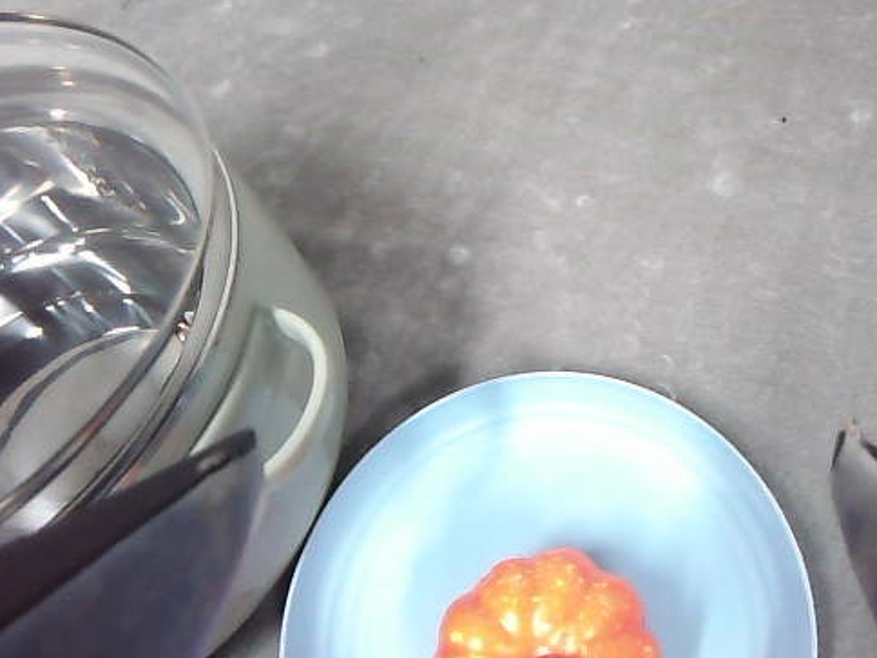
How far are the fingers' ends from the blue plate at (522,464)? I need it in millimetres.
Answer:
Around 231mm to the blue plate.
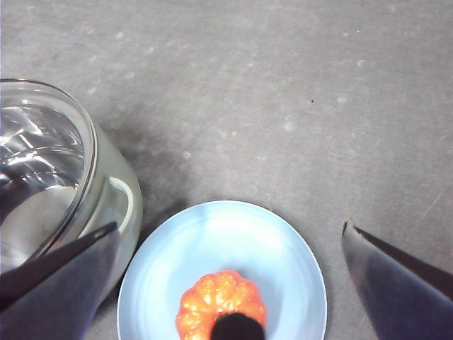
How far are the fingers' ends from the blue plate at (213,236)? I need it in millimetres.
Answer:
Around 232mm to the blue plate.
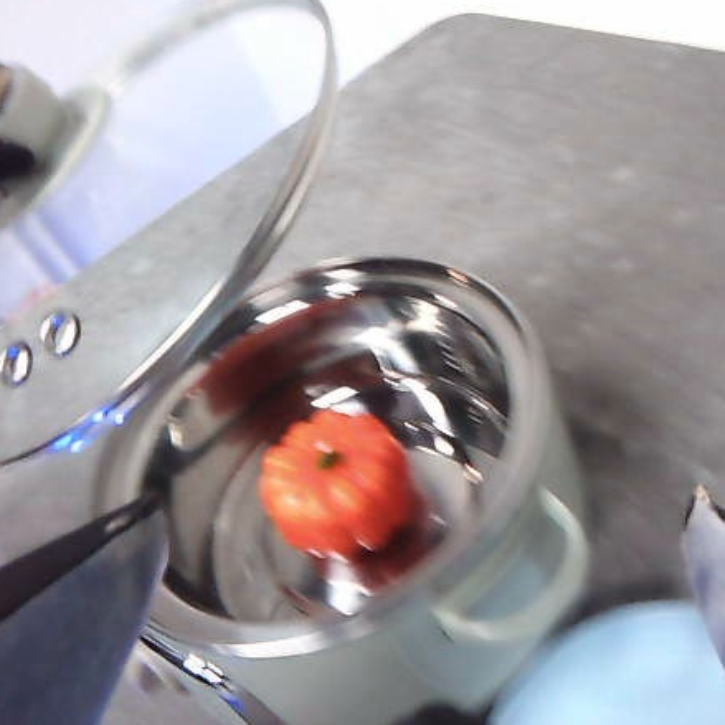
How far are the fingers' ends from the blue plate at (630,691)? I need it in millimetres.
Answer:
Around 80mm to the blue plate.
